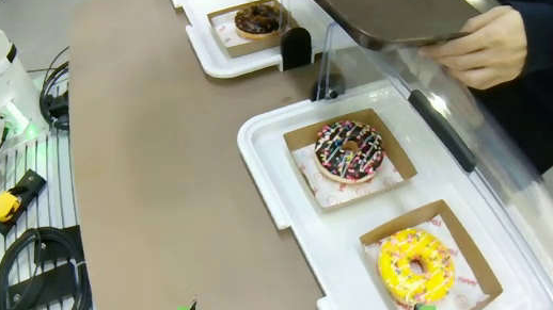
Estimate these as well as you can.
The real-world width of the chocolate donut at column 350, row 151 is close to 91mm.
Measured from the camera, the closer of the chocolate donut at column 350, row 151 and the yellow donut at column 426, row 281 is the yellow donut.
